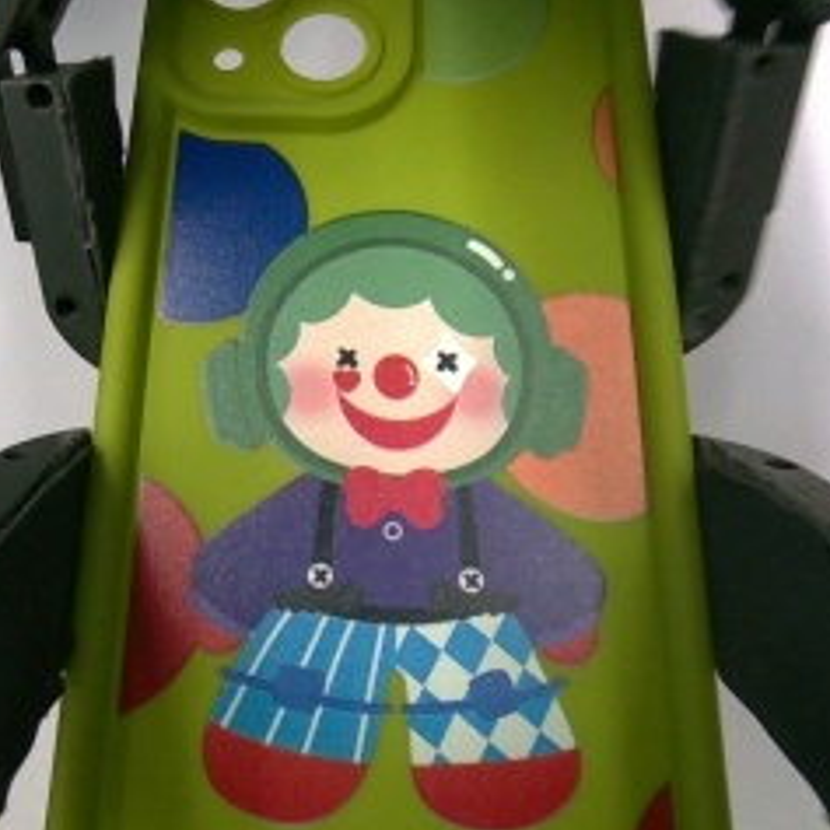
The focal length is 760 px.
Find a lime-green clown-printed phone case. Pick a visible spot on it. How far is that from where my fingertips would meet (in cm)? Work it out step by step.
Where the fingertips would meet: at (367, 461), depth ≈ 11.2 cm
Lime-green clown-printed phone case: at (393, 653), depth ≈ 8.5 cm
Forward = object depth − fingertip depth = 8.5 − 11.2 = -2.7 cm
Right of the fingertips ≈ 0.1 cm
Down from the fingertips ≈ 2.0 cm
Straight-line distance = √(forward² + right² + down²) = √((-2.7)² + 0.1² + 2.0²) = 3.4 cm
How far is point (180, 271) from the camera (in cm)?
9.6
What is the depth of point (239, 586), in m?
0.087
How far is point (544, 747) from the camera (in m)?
0.082
